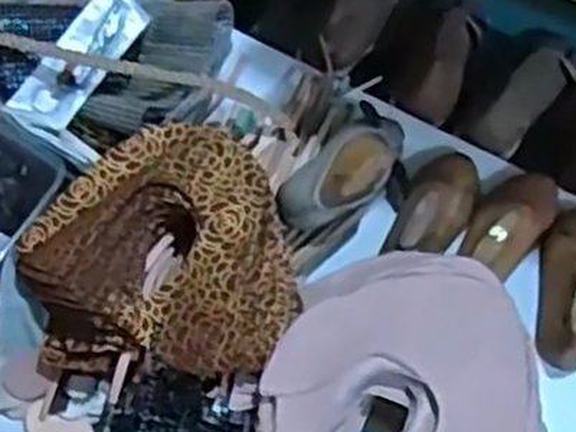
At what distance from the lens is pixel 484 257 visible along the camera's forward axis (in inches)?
27.79

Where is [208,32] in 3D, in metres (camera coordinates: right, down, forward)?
(-0.067, -0.150, 0.760)

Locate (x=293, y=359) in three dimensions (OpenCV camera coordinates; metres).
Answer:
(0.003, 0.096, 0.619)

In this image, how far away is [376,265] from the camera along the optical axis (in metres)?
0.682

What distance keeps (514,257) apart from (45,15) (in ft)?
1.411

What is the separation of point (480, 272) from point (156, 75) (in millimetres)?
311

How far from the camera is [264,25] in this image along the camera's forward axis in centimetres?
108.8

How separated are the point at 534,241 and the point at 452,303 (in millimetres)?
131

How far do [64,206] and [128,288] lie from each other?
0.261ft

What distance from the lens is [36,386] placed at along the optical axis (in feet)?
2.093

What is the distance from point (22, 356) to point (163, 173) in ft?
0.549

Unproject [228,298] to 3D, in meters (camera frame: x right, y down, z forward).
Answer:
(-0.041, 0.057, 0.626)

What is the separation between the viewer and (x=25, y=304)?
0.641m

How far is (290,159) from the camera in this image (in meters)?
0.766

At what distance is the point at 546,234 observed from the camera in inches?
29.91

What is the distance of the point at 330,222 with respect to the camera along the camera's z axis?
0.719m

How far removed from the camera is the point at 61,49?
758 mm

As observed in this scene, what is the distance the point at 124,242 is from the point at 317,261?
0.568 ft
